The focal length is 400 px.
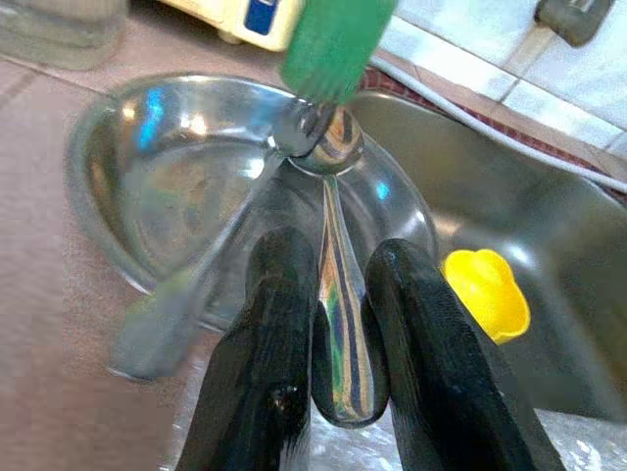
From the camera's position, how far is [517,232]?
53.9 centimetres

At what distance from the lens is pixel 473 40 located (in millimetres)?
446

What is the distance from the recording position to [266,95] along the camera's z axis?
207 millimetres

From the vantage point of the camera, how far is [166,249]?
0.524 feet

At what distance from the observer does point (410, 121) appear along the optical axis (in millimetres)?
416

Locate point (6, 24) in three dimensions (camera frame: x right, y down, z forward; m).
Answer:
(-0.149, -0.102, 0.190)

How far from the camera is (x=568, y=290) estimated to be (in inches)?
19.98

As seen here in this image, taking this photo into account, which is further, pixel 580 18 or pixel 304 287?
pixel 580 18

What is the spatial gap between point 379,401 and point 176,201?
0.14 meters

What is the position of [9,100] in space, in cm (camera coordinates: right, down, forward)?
(-14.2, -6.3, 18.2)

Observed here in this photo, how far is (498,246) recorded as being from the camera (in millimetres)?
546

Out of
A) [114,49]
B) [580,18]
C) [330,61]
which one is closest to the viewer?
[114,49]

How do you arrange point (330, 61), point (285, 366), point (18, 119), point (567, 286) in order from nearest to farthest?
point (285, 366) < point (18, 119) < point (330, 61) < point (567, 286)

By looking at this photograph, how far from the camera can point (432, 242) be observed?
19.6 centimetres

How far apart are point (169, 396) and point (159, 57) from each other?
8.39 inches

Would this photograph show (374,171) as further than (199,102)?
Yes

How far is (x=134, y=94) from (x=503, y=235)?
1.667 feet

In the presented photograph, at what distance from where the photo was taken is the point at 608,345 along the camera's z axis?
1.490 ft

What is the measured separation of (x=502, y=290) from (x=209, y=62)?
1.169ft

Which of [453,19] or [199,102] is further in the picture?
[453,19]

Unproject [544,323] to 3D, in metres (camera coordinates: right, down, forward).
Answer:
(0.289, 0.110, 0.495)

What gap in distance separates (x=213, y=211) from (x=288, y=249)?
103 mm

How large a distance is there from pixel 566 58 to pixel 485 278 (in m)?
0.28
